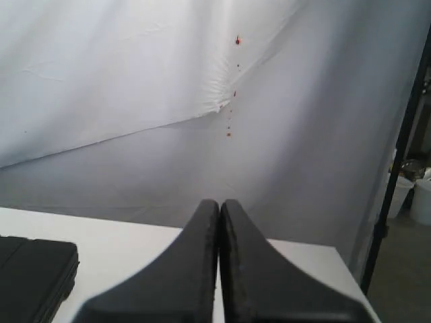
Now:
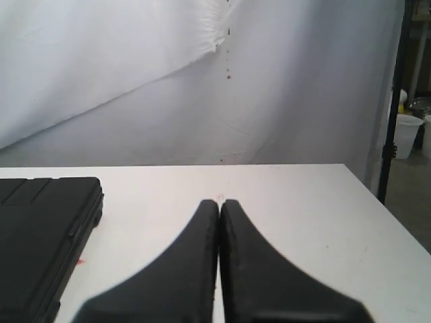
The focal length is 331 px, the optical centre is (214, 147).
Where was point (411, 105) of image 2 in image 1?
[403, 166]
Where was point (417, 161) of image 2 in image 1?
[405, 224]
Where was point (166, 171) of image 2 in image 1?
[150, 234]
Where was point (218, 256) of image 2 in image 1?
on the gripper
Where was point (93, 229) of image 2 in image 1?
[62, 302]
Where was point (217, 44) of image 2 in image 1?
[221, 106]
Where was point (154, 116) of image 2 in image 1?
[147, 162]
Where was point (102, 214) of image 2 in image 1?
[74, 284]
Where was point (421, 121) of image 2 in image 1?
[412, 184]
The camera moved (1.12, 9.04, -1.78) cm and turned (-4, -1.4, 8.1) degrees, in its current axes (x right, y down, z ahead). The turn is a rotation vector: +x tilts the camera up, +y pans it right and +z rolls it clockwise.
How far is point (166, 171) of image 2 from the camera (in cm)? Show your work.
In image 1: (150, 234)
Lens distortion: small
Corrected for the turn = (150, 234) rotated by (4, 1.4, -8.1) degrees = (170, 217)
Disparity in y = 217 - 171 = 46 px
Pixels from centre = 217 - 147 = 70 px
Depth = (focal length * move down - pixels from centre * move ahead) / disparity = (331 * 9.04 - 70 * (-1.78)) / 46 = (2992.24 - (-124.6)) / 46 = 3116.84 / 46 = 67.8 cm
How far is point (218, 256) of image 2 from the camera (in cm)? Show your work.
In image 1: it moves with the camera, so can't triangulate
Estimated depth: about 10.5 cm
